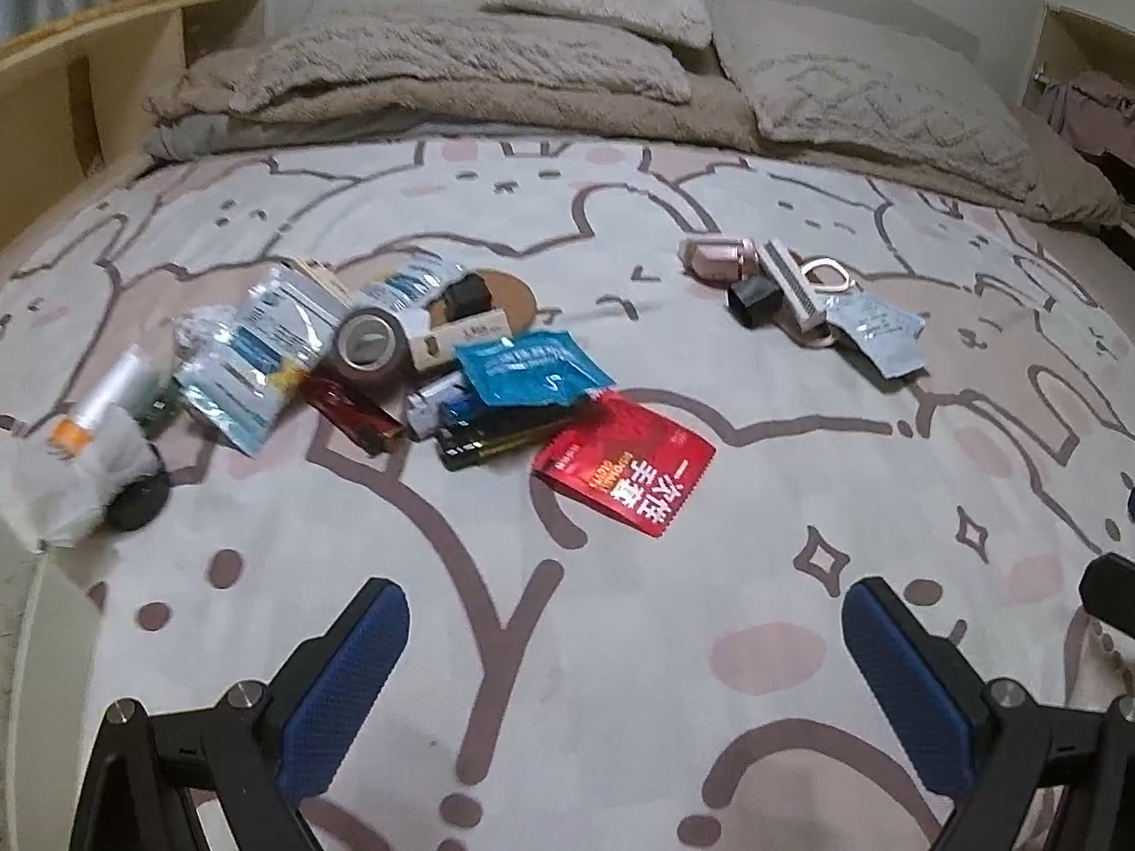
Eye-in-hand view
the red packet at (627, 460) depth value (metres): 0.24
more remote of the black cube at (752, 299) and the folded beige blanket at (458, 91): folded beige blanket
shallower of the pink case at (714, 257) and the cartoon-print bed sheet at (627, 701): cartoon-print bed sheet
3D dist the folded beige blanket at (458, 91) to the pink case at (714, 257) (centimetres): 48
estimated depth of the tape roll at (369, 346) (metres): 0.24
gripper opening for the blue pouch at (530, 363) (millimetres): 61
